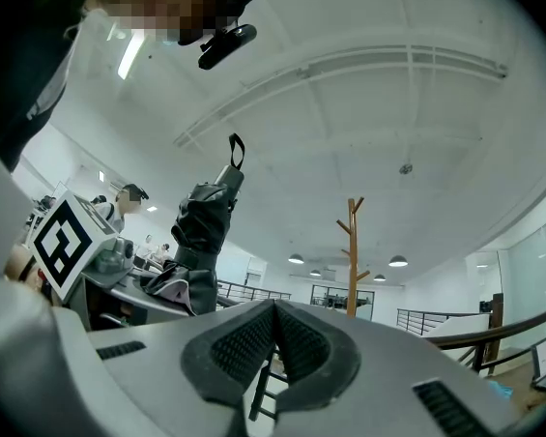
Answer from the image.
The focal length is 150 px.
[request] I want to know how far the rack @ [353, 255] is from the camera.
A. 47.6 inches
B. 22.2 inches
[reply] B. 22.2 inches
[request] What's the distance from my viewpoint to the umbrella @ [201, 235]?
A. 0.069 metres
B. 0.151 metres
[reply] B. 0.151 metres
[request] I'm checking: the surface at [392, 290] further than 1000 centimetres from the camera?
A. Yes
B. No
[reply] B. No
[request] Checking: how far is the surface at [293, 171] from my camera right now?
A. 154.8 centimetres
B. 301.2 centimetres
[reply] B. 301.2 centimetres
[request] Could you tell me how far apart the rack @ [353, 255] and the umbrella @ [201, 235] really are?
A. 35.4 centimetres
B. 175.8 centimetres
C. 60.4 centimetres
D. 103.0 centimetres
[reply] C. 60.4 centimetres
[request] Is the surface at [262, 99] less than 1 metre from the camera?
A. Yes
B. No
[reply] B. No
